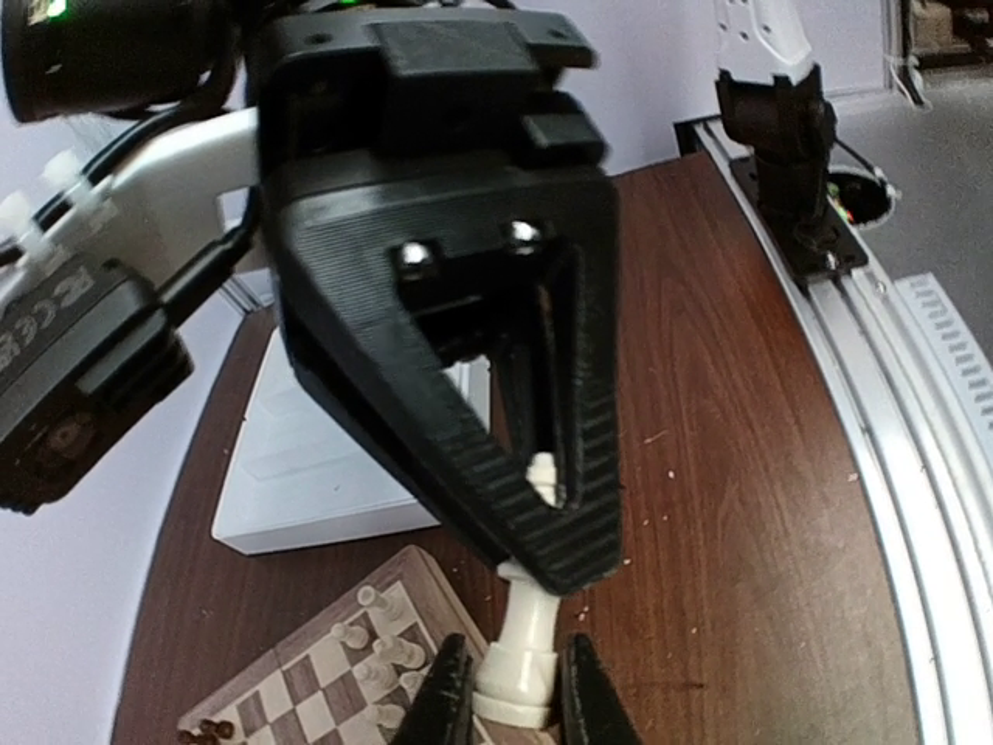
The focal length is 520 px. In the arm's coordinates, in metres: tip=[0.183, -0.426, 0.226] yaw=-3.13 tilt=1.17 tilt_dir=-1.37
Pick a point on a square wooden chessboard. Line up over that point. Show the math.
Square wooden chessboard: at (298, 697)
Where the gripper would land: (516, 658)
Error right in the picture ≈ -0.245 m
Error up in the picture ≈ 0.011 m, ignoring height (the point only appears below the landing spot because of the viewpoint)
Picture right, in the arm's axes = (cos(yaw), sin(yaw)) = (cos(-3.13), sin(-3.13)) = (-1.000, -0.012)
Picture up, in the arm's axes = (-sin(yaw), cos(yaw)) = (0.012, -1.000)
Move = error right · picture right + error up · picture up = -0.245 · (-1.000, -0.012) + 0.011 · (0.012, -1.000) = (0.245, -0.008) m
Target = tip + move = (0.183, -0.426) + (0.245, -0.008) = (0.428, -0.434) m
Length of the move = √(0.245² + (-0.008)²) = 0.245 m
Lined up before moving (within 0.02 m)? 0.245 ≥ 0.02, so no
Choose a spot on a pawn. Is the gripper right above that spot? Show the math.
Pawn: at (352, 637)
Where the gripper would land: (516, 658)
Error right in the picture ≈ -0.193 m
Error up in the picture ≈ 0.055 m
Picture right, in the arm's axes = (cos(yaw), sin(yaw)) = (cos(-3.13), sin(-3.13)) = (-1.000, -0.012)
Picture up, in the arm's axes = (-sin(yaw), cos(yaw)) = (0.012, -1.000)
Move = error right · picture right + error up · picture up = -0.193 · (-1.000, -0.012) + 0.055 · (0.012, -1.000) = (0.194, -0.053) m
Target = tip + move = (0.183, -0.426) + (0.194, -0.053) = (0.377, -0.479) m
Length of the move = √(0.194² + (-0.053)²) = 0.201 m
Lined up (within 0.02 m)? 0.201 ≥ 0.02, so no
